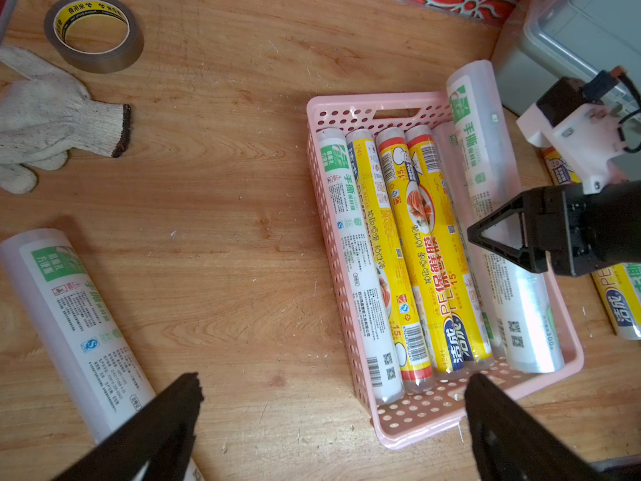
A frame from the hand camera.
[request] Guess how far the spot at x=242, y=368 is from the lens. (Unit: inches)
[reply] 11.9 in
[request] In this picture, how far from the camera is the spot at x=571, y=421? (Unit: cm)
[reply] 36.3 cm
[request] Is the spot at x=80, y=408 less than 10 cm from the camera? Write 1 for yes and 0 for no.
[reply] 0
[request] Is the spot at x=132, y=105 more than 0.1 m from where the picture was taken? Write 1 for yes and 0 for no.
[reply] 1
